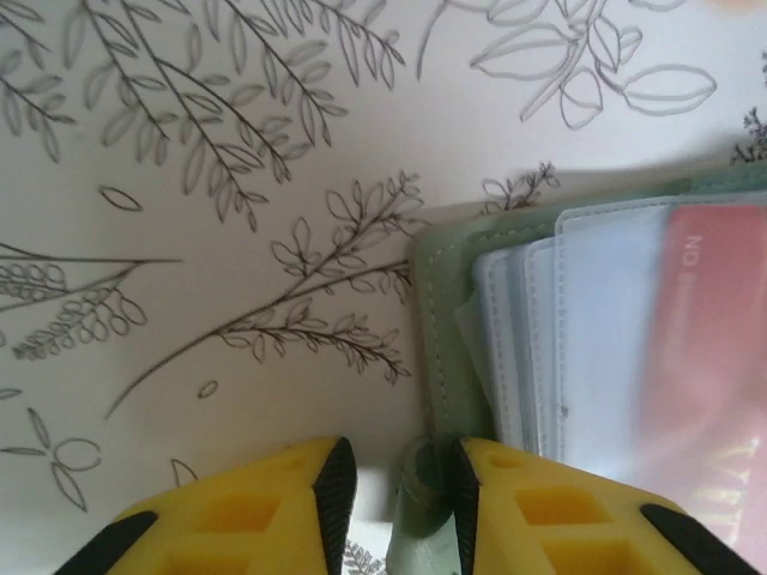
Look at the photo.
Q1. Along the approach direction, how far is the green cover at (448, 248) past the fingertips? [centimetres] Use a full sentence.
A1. To be level with the green cover at (448, 248), the gripper must still advance 0.8 centimetres.

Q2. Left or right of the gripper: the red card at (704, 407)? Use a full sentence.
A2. To bring the tool in line with the red card at (704, 407), nudge it right.

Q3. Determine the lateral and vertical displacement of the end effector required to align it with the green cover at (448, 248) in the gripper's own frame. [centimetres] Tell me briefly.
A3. You'd move 0.9 centimetres to the right and 4.2 centimetres up.

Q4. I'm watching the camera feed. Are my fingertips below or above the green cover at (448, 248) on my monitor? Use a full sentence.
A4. The fingertips appear below the green cover at (448, 248) in the frame.

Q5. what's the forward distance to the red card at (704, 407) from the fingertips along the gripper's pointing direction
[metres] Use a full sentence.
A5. Counting only the direction the gripper points, the red card at (704, 407) is ahead of the jaw tips by 0.011 metres.

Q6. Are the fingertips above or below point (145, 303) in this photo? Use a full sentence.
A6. The fingertips appear below point (145, 303) in the photo.

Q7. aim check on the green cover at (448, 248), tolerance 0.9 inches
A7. No

